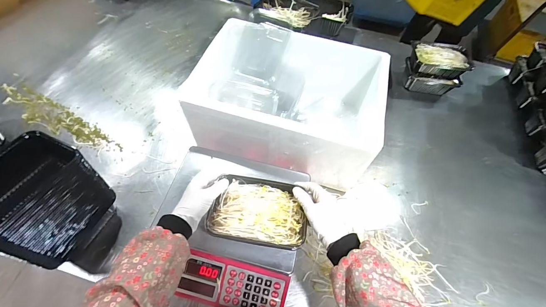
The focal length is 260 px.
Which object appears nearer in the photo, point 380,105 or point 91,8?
point 380,105

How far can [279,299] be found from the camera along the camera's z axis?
0.504 metres

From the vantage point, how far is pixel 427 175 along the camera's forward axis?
0.733 metres

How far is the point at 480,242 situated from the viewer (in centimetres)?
65.0

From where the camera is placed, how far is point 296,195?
489 mm

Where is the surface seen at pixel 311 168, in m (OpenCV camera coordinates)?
(0.095, 0.038, 0.639)

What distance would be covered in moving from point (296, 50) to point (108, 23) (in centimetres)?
84.6

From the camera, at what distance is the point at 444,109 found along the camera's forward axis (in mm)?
871

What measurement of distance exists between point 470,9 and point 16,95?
207.3 cm

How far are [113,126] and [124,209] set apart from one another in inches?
10.93

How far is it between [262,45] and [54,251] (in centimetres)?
65.2

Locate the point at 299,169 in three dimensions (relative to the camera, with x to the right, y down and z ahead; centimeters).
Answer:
(6.6, 4.1, 64.3)

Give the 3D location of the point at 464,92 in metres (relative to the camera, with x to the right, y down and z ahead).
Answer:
(0.682, -0.218, 0.915)

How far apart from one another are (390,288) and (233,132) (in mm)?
424

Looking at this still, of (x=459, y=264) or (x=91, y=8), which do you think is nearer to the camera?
(x=459, y=264)

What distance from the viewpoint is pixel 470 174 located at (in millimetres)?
732

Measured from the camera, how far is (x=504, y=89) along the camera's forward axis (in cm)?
92.2

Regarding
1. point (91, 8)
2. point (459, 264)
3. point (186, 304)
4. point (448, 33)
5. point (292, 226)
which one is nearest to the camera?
point (292, 226)

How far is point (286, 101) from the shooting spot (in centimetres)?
70.0

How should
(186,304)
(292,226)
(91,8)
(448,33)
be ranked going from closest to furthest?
(292,226) < (186,304) < (91,8) < (448,33)

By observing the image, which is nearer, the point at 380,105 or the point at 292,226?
the point at 292,226

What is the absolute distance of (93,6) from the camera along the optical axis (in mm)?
1088

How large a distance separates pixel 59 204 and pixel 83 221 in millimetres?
81
